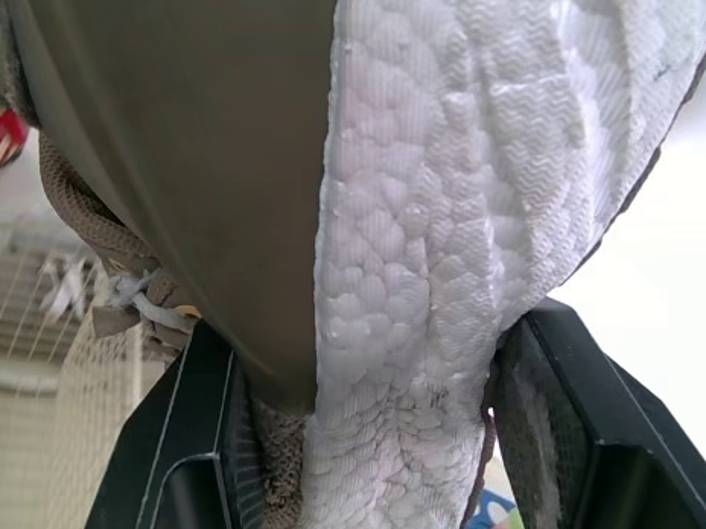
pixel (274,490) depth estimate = 9.2 cm
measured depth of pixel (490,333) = 7.7 cm
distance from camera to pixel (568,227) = 6.9 cm
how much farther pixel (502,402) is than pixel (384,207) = 2.8 cm
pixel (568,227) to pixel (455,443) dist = 4.2 cm
